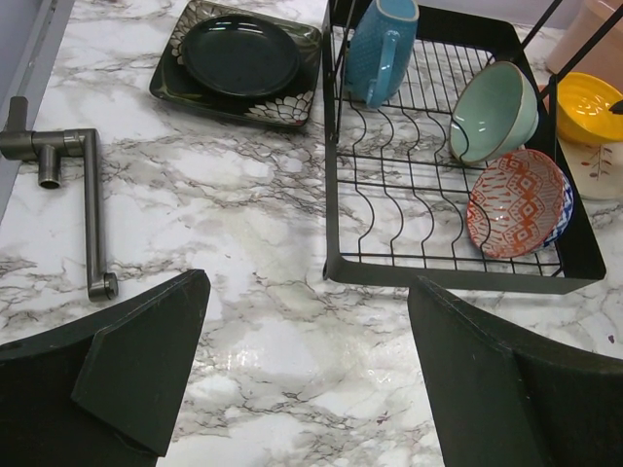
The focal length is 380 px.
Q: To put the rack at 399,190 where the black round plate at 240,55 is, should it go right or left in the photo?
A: left
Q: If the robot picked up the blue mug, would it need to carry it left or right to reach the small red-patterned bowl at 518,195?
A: right
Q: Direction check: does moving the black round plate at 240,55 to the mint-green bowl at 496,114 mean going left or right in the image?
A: right
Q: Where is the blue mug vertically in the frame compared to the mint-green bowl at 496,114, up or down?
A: up
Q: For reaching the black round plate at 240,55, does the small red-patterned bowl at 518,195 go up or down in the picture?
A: up
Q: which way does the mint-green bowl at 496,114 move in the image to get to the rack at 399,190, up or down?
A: down
